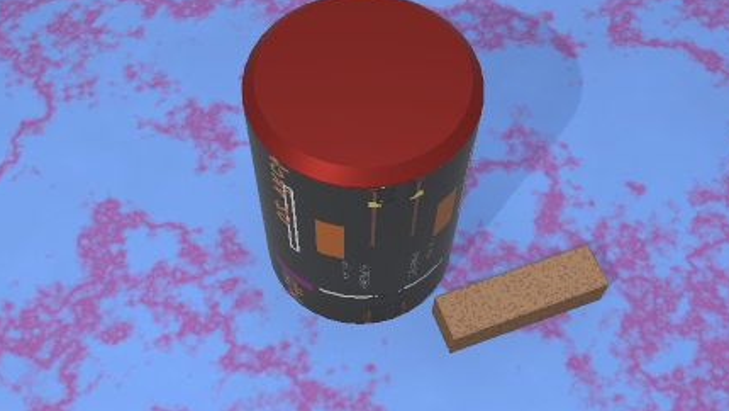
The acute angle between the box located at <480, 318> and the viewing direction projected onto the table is 68°.
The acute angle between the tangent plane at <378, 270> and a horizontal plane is 90°.
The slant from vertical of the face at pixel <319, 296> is 0°.
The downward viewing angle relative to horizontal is 60°.
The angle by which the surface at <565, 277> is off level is 0°.
